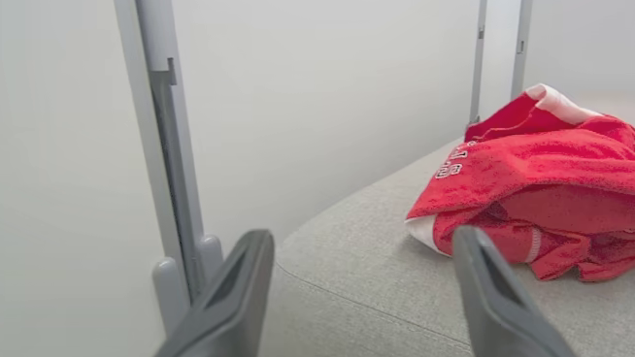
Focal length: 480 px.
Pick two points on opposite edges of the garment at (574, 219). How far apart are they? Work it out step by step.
Real span: about 13.4 cm
Edge pixels: (548, 278), (621, 120)
Apparent span = sqrt((621 - 548)^2 + (278 - 120)^2) = 174 px
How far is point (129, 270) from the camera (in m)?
0.617
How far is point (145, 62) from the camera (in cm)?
58.3
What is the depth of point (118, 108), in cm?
56.3
